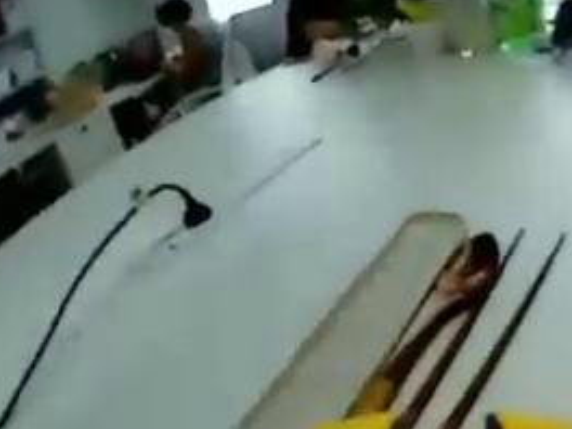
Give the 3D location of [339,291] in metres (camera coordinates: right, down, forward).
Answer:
(0.038, 0.056, 0.327)

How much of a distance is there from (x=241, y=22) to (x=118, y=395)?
6.537ft

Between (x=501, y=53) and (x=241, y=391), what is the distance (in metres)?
0.77

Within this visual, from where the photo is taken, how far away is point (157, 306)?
15.90 inches

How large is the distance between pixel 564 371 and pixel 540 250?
0.11 meters

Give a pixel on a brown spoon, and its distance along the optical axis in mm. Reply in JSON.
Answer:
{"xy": [440, 315], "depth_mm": 262}

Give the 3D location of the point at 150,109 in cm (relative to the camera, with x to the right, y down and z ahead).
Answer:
(-103.6, -73.6, 318.3)

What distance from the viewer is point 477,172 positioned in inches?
15.74

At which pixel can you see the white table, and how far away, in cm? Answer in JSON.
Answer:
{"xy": [133, 352], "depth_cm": 35.9}

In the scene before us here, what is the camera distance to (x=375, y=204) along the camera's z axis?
41.4 cm

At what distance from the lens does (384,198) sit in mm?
421

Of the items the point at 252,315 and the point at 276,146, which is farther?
the point at 276,146

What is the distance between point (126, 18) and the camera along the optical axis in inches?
187.54

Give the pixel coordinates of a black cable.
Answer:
(50,330)

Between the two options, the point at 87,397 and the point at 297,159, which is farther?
the point at 297,159

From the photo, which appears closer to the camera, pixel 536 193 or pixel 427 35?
pixel 536 193

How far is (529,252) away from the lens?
0.28 meters

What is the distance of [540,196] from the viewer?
1.083 feet

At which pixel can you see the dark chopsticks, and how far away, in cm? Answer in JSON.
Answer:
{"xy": [490, 352], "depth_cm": 22.6}

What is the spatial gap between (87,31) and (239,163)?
4.80m

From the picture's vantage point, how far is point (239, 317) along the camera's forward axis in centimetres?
34.6
